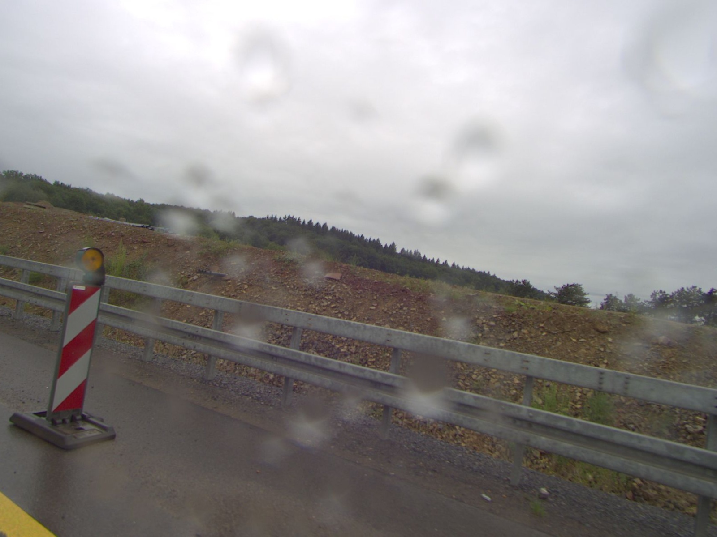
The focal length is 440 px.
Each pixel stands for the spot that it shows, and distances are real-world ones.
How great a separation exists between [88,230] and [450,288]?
60.9ft

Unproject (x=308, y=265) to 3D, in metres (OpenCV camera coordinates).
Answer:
(-1.74, -0.09, 15.27)

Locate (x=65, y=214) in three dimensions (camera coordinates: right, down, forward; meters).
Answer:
(-18.61, -3.32, 27.31)

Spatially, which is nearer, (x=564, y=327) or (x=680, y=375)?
(x=680, y=375)

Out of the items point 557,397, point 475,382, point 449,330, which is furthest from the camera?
point 449,330

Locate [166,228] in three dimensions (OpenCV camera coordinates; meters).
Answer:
(-9.95, -1.96, 22.51)

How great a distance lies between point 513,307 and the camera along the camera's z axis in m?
11.6

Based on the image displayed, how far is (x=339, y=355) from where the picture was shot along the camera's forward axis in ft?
35.6

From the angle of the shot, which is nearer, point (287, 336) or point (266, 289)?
point (287, 336)

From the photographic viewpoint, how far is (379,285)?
13.5 m

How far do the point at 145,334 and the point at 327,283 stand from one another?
795 cm

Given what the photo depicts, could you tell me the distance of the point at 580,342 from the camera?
10059 mm

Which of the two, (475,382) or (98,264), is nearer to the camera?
(475,382)

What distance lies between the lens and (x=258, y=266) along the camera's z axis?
15.4 meters

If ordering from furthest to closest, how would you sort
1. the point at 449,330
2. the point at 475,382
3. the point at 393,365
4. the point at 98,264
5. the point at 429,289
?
the point at 98,264
the point at 429,289
the point at 449,330
the point at 393,365
the point at 475,382

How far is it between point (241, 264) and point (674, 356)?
41.2 feet

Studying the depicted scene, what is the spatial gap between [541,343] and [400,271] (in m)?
5.01

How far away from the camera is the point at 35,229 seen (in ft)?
75.8

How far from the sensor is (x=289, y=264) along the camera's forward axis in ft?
50.8

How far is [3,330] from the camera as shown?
716cm

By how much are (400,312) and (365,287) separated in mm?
1758

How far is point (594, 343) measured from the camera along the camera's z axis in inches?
392

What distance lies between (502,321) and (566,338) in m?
1.52
